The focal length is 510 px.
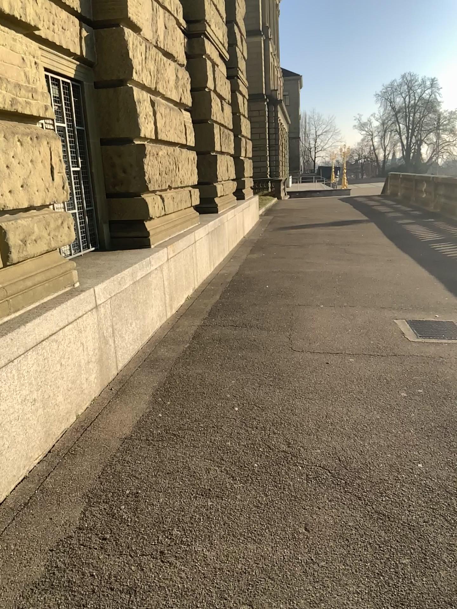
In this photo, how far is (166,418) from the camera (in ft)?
10.1

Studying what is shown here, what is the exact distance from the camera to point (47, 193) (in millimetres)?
2986

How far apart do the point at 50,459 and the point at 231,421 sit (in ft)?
3.38

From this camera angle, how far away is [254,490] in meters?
2.38

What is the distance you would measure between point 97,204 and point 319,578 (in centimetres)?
393

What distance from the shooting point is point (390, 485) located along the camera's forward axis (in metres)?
2.39

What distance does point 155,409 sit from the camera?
10.5ft

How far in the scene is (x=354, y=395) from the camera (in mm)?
3322

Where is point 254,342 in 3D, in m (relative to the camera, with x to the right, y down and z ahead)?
(0.23, 0.38, 4.32)

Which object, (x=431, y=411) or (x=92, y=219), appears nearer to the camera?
(x=431, y=411)

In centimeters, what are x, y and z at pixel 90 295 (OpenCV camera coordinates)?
(-87, -2, 320)

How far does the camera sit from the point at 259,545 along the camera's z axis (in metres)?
2.04

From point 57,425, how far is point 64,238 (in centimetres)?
114

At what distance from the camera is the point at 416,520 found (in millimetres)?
2148

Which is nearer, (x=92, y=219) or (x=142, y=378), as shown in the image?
(x=142, y=378)

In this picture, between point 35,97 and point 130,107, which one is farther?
point 130,107

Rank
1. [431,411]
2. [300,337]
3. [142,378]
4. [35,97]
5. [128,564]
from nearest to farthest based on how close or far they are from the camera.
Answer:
[128,564] → [35,97] → [431,411] → [142,378] → [300,337]

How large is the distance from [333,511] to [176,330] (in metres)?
2.63

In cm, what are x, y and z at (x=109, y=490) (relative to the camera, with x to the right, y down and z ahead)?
(-56, 91, 239)

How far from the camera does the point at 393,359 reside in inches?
153

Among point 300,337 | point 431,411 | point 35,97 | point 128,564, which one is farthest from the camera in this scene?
point 300,337

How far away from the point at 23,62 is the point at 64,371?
1.73 metres

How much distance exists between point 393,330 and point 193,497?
2.80m
